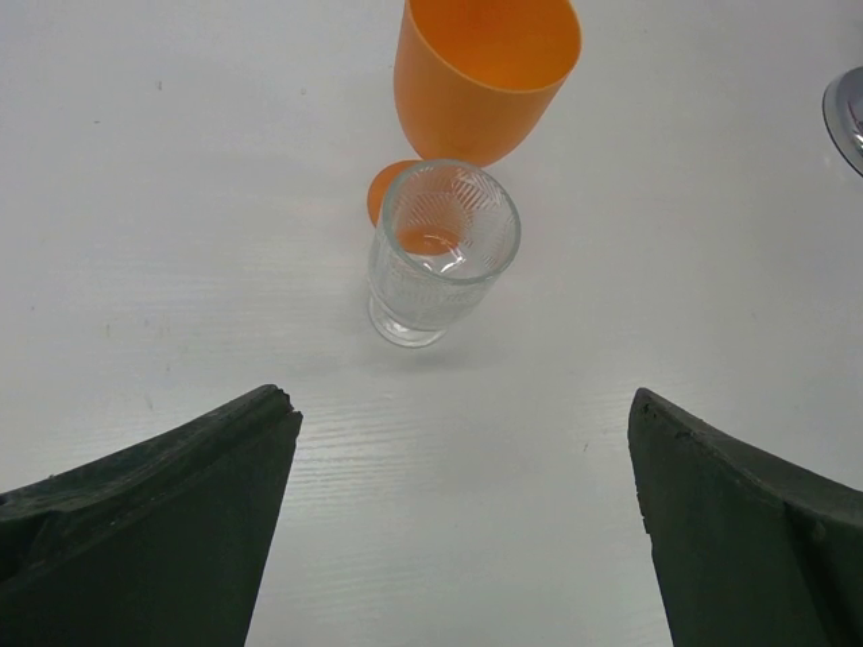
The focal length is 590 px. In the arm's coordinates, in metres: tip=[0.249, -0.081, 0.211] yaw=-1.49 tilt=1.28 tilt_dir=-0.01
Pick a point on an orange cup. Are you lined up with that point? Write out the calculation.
Orange cup: at (487, 50)
Where the gripper would land if it went straight down: (371, 484)
Offset right in the picture: about 0.031 m
Offset up in the picture: about 0.207 m
Picture right, in the arm's axes = (cos(yaw), sin(yaw)) = (cos(-1.49), sin(-1.49)) = (0.081, -0.997)
Picture up, in the arm's axes = (-sin(yaw), cos(yaw)) = (0.997, 0.081)
Move = offset right * picture right + offset up * picture up = 0.031 * (0.081, -0.997) + 0.207 * (0.997, 0.081) = (0.209, -0.014) m
Target = tip + move = (0.249, -0.081) + (0.209, -0.014) = (0.458, -0.095) m
Distance to move = sqrt(0.209^2 + (-0.014)^2) = 0.209 m
Lined up (within 0.02 m)? 0.209 >= 0.02, so no
